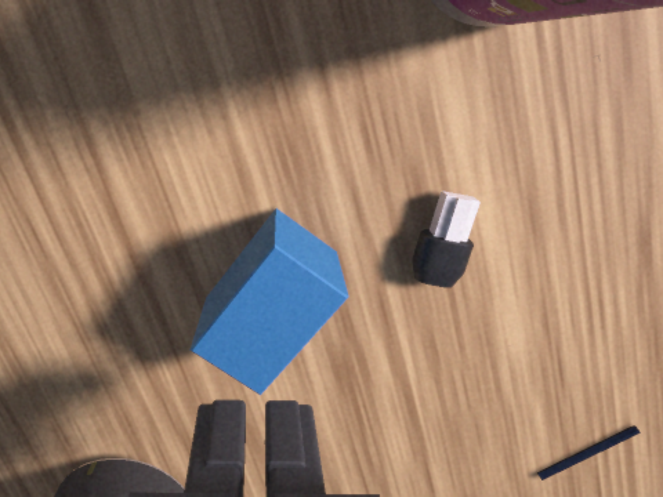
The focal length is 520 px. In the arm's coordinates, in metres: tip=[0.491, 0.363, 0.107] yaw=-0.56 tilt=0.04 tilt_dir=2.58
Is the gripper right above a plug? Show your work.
Plug: at (446, 242)
Going straight down, the gripper lands at: (258, 384)
Offset right in the image ≈ 0.063 m
Offset up in the image ≈ 0.041 m
Image right, in the arm's axes = (cos(yaw), sin(yaw)) = (cos(-0.56), sin(-0.56)) = (0.847, -0.531)
Image up, in the arm's axes = (-sin(yaw), cos(yaw)) = (0.531, 0.847)
Move = offset right × image right + offset up × image up = 0.063 × (0.847, -0.531) + 0.041 × (0.531, 0.847) = (0.075, 0.001) m
Goal = tip + move = (0.491, 0.363) + (0.075, 0.001) = (0.566, 0.364) m
Distance to move = √(0.075² + 0.001²) = 0.075 m
Lined up (within 0.02 m)? 0.075 ≥ 0.02, so no
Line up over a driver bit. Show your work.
Driver bit: at (589, 452)
Going straight down, the gripper lands at: (258, 384)
Offset right in the image ≈ 0.137 m
Offset up in the image ≈ -0.055 m
Image right, in the arm's axes = (cos(yaw), sin(yaw)) = (cos(-0.56), sin(-0.56)) = (0.847, -0.531)
Image up, in the arm's axes = (-sin(yaw), cos(yaw)) = (0.531, 0.847)
Move = offset right × image right + offset up × image up = 0.137 × (0.847, -0.531) + (-0.055) × (0.531, 0.847) = (0.087, -0.119) m
Goal = tip + move = (0.491, 0.363) + (0.087, -0.119) = (0.578, 0.244) m
Distance to move = √(0.087² + (-0.119)²) = 0.147 m
Lined up already (within 0.02 m)? 0.147 ≥ 0.02, so no
